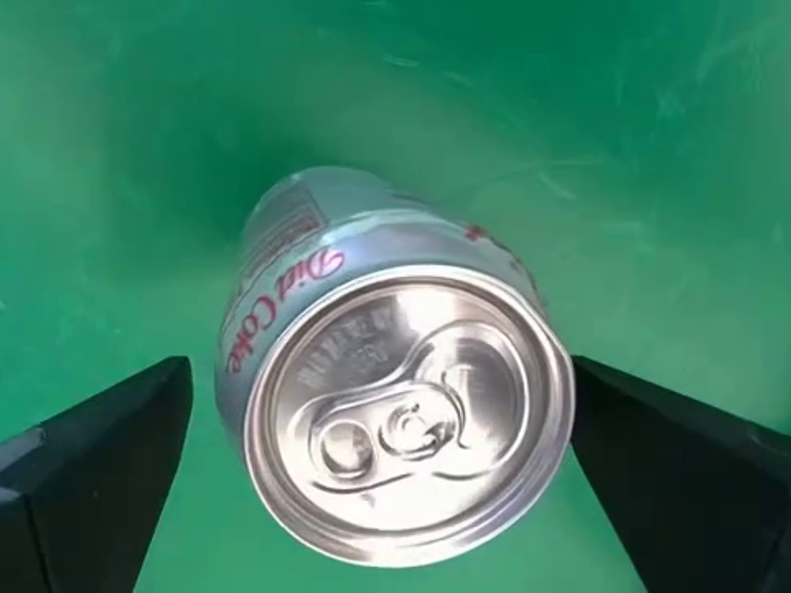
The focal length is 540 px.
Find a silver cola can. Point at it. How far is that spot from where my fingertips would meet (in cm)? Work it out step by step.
Where the fingertips would meet: pixel (389, 387), depth ≈ 10.9 cm
Silver cola can: pixel (396, 371), depth ≈ 9.7 cm
Ahead = object depth - fingertip depth = 9.7 - 10.9 = -1.2 cm
Right of the fingertips ≈ 0.0 cm
Down from the fingertips ≈ -0.5 cm
Distance = sqrt(ahead^2 + right^2 + down^2) = sqrt((-1.2)^2 + 0.0^2 + (-0.5)^2) = 1.3 cm
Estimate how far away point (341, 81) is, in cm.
19.0
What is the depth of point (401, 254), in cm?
9.4
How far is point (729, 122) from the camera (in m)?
0.212
